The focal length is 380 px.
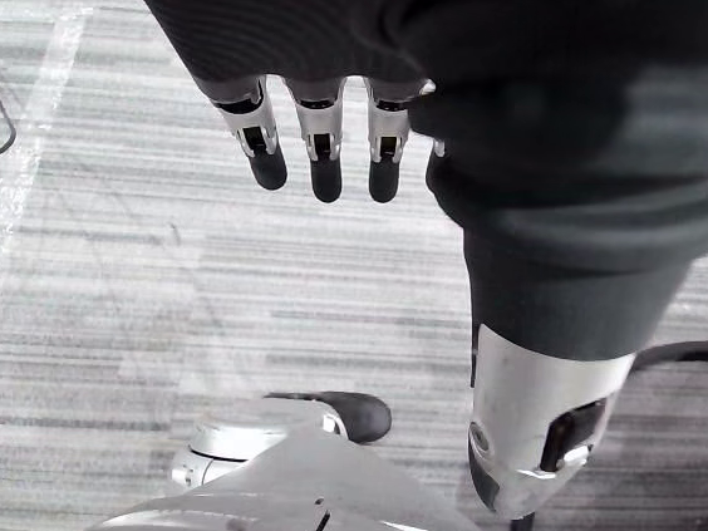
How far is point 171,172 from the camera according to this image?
24.70 inches

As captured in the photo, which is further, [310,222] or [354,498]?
[310,222]

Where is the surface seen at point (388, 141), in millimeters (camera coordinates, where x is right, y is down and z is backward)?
(15, -53, -167)

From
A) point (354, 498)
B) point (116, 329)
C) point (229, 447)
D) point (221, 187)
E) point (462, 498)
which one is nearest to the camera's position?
point (354, 498)

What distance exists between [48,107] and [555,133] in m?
0.848

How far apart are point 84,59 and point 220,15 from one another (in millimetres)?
832

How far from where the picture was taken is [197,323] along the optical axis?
21.49 inches

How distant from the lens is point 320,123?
0.519 ft

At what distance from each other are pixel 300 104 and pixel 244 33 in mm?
74

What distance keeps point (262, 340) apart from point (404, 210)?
0.306m

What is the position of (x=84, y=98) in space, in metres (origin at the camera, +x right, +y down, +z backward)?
(-0.453, -0.280, -0.674)

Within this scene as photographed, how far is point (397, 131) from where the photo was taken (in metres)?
0.159

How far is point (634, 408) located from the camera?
0.524 meters

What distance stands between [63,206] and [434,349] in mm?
603

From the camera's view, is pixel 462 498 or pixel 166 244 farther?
pixel 166 244

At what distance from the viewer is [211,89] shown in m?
0.111

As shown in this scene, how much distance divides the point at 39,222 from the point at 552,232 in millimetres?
732

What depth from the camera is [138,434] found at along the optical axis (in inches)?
19.53

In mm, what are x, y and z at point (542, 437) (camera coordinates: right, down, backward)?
(49, 45, -95)

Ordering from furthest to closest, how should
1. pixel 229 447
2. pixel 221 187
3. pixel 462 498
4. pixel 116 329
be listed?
pixel 221 187, pixel 116 329, pixel 462 498, pixel 229 447

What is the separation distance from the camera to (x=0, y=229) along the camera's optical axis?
0.584m

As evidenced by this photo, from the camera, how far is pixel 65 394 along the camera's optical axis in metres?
0.509

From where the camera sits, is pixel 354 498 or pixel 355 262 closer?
pixel 354 498
